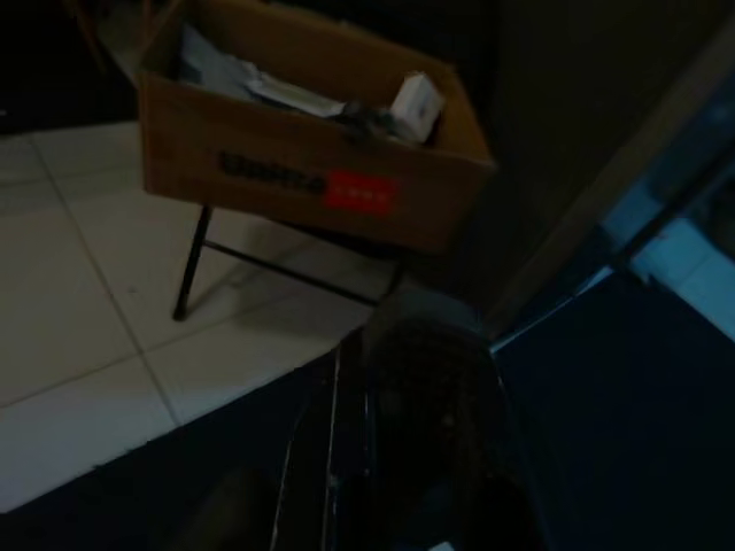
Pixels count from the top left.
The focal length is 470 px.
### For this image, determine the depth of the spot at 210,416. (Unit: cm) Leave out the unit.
82.4

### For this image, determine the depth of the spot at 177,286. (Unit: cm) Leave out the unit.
98.8

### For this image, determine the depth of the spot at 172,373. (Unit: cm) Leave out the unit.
85.7

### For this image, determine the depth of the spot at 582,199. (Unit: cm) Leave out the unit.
80.5

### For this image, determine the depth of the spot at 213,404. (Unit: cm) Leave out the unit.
83.9

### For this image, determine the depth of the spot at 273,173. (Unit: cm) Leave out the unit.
59.1

